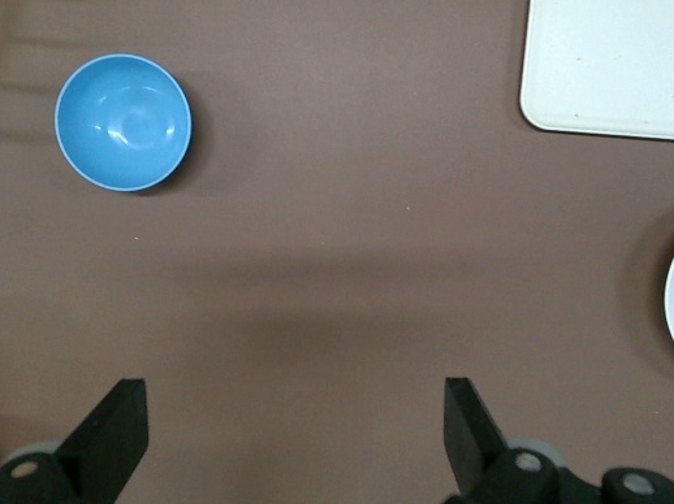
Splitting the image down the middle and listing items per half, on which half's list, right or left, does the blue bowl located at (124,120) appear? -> left
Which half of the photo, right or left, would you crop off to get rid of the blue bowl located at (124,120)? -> left
